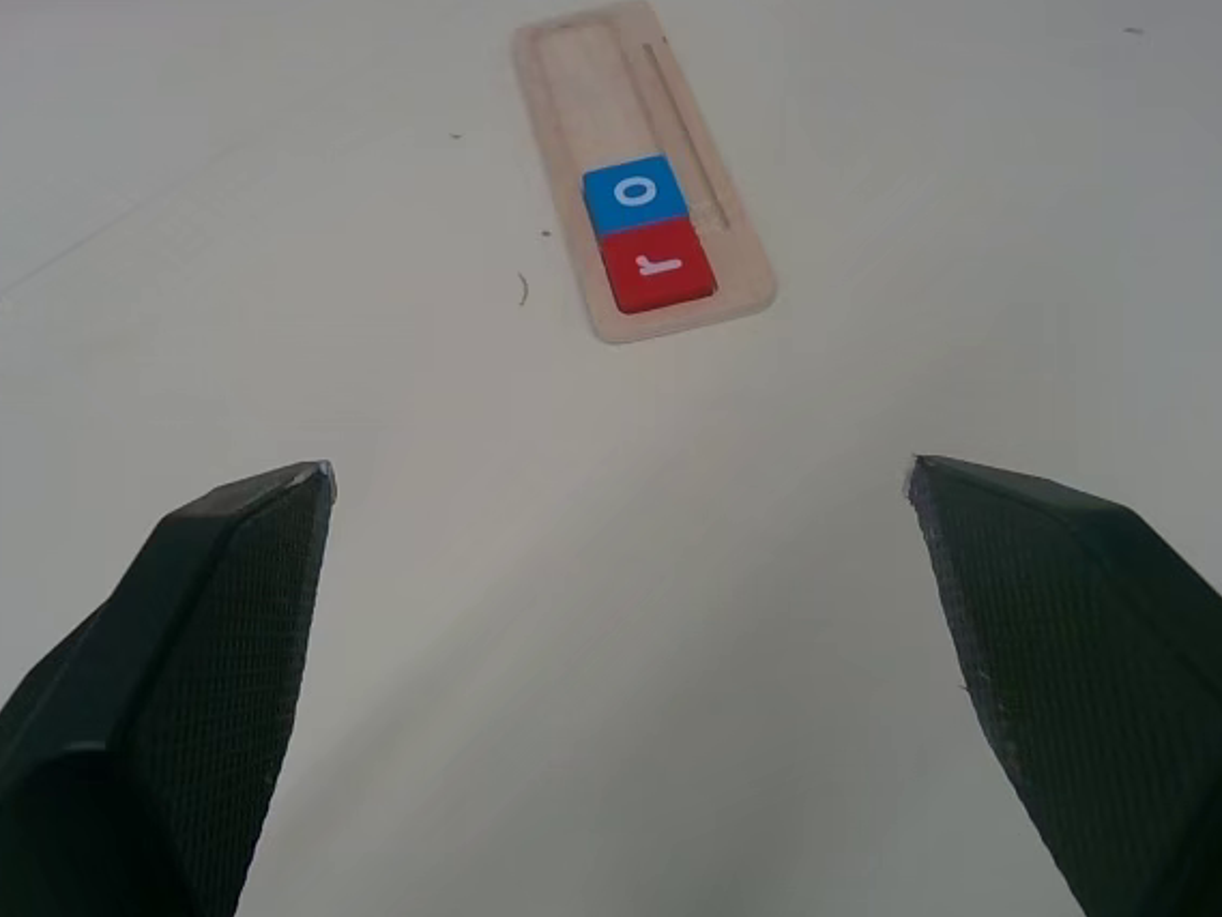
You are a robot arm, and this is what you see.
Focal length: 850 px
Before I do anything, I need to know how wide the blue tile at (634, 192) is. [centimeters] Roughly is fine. 3 cm.
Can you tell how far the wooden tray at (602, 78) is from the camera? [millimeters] 330 mm.
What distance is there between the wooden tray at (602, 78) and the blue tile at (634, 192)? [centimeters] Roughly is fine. 6 cm.
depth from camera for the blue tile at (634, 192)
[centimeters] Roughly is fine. 30 cm.
